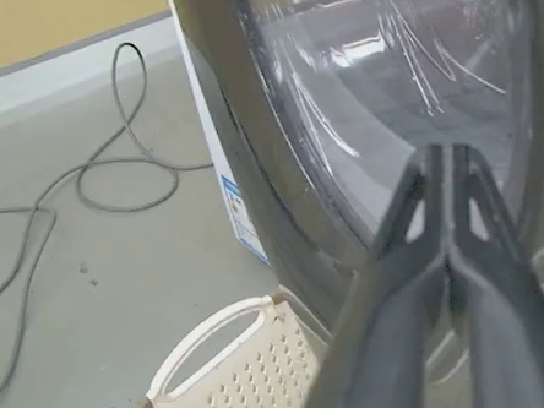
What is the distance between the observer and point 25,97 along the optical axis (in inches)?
44.98

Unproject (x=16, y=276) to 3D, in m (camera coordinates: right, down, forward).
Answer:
(-0.299, 0.083, 0.842)

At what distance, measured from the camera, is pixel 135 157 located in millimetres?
977

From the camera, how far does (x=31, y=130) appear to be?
1076mm

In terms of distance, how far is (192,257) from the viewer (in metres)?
0.81

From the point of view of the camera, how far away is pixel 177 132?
3.307 ft

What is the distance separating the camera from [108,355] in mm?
730

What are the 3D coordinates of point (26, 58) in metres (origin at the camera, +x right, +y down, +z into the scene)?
(-0.400, -0.247, 1.114)

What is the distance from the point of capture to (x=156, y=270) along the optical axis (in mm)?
805

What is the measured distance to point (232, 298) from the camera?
750 mm

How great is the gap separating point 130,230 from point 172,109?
0.27m

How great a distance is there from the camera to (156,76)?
1144 mm

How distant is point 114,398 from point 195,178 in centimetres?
32.8

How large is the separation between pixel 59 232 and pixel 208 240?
0.20 metres

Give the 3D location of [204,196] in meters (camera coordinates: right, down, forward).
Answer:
(-0.089, -0.012, 0.887)
